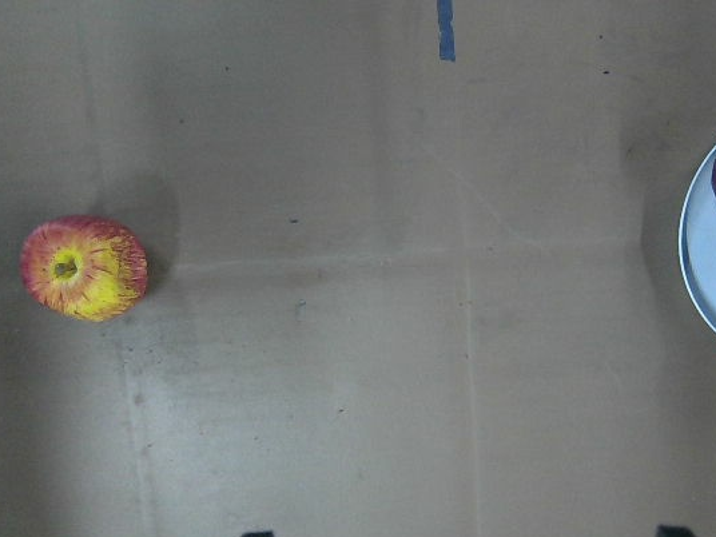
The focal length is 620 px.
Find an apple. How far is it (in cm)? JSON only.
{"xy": [84, 266], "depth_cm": 37.9}
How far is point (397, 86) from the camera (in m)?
0.423
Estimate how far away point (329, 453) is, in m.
0.459
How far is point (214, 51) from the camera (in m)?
0.420
